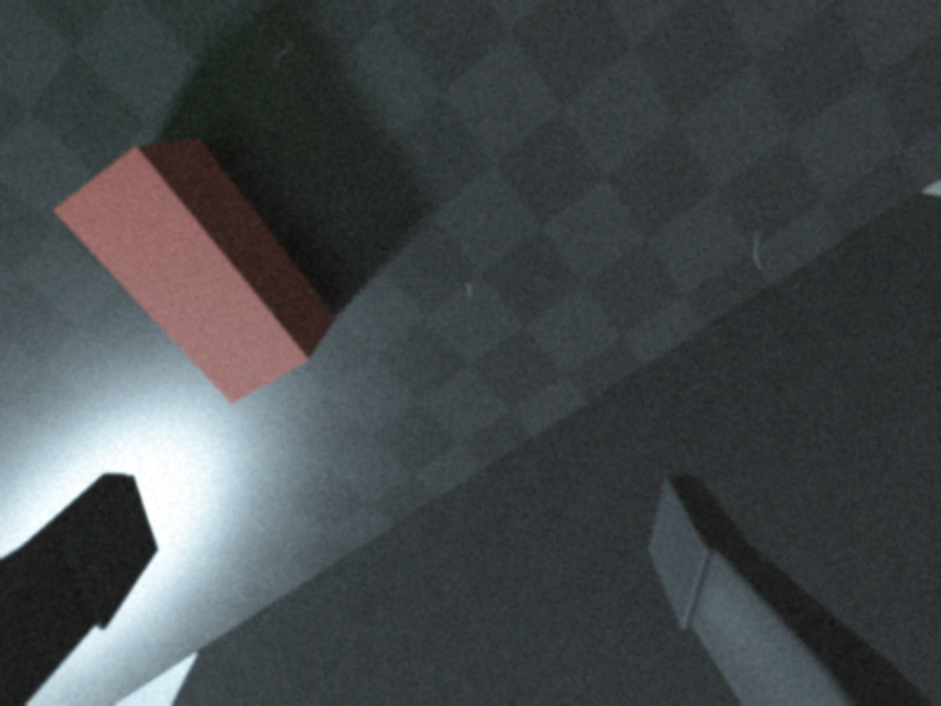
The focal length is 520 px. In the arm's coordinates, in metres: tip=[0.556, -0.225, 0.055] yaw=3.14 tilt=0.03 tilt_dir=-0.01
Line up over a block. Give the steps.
Block: at (201, 263)
Spot straight below the gripper: (436, 332)
Error right in the picture ≈ -0.062 m
Error up in the picture ≈ 0.033 m
Picture right, in the arm's axes = (cos(yaw), sin(yaw)) = (cos(3.14), sin(3.14)) = (-1.000, 0.002)
Picture up, in the arm's axes = (-sin(yaw), cos(yaw)) = (-0.002, -1.000)
Move = error right × picture right + error up × picture up = -0.062 × (-1.000, 0.002) + 0.033 × (-0.002, -1.000) = (0.062, -0.033) m
New position = tip + move = (0.556, -0.225) + (0.062, -0.033) = (0.618, -0.258) m
Distance to move = √(0.062² + (-0.033)²) = 0.070 m
Already lined up (within 0.02 m)? 0.070 ≥ 0.02, so no
